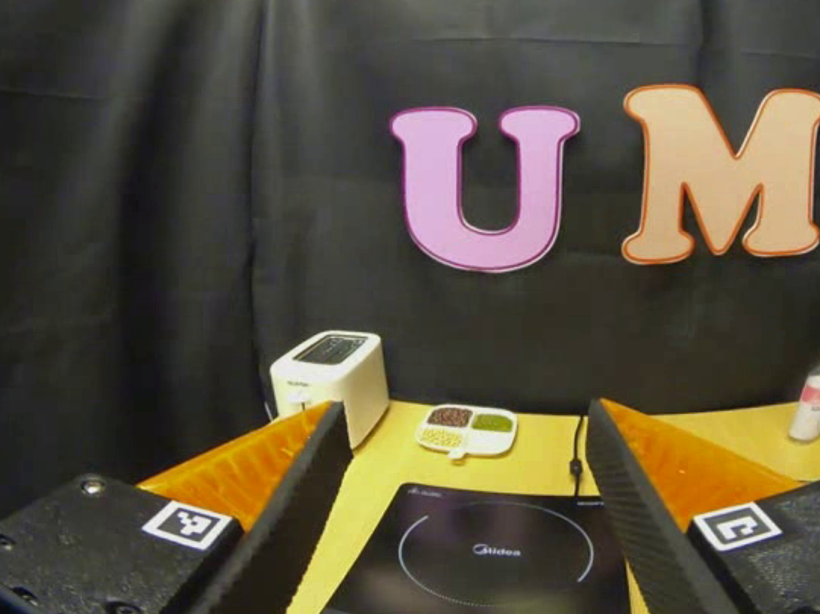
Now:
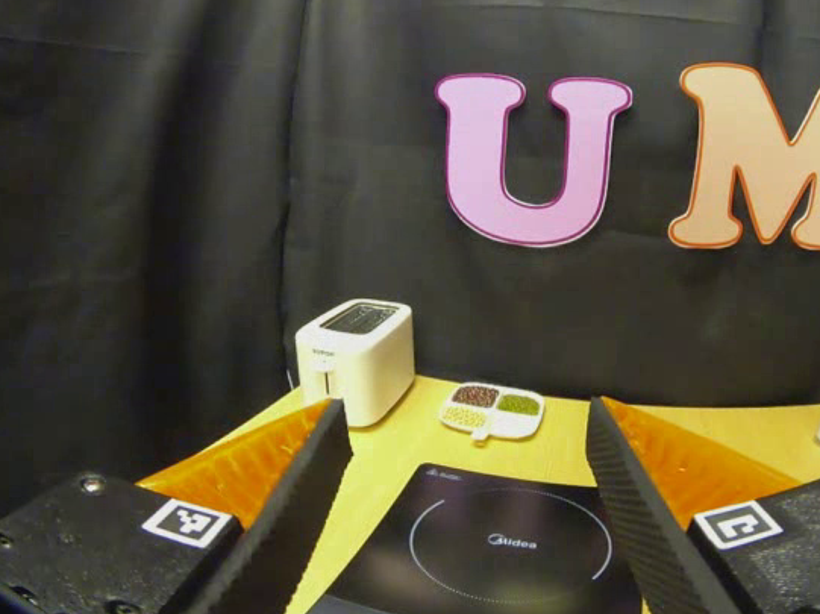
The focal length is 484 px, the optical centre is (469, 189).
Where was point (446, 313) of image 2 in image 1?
[414, 339]
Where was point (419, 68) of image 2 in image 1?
[373, 104]
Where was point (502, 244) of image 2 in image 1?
[463, 271]
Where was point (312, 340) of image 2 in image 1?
[287, 372]
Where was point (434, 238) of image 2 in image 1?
[397, 268]
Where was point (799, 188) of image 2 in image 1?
[747, 199]
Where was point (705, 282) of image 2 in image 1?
[662, 295]
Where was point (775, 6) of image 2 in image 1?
[715, 24]
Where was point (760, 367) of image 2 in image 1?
[725, 372]
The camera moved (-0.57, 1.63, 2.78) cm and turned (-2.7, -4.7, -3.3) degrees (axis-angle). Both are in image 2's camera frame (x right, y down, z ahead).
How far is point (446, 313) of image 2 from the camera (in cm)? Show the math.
Match in image 1: (414, 339)
Lens distortion: too large to triangulate
Depth by eye ≈ 80.5 cm
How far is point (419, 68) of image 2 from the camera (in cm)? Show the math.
Match in image 1: (373, 104)
Lens distortion: too large to triangulate
Depth by eye ≈ 80.5 cm
